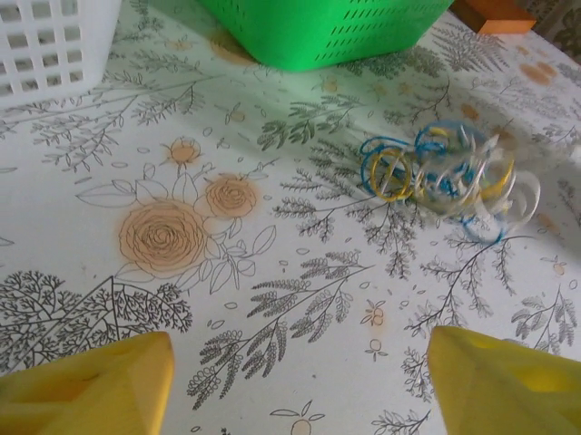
* **hand-cam up/down offset from the tool axis to the green basket near (318, 32) (m; count up as positive):** 0.08
* **the green basket near (318, 32) observed depth (m):** 0.23
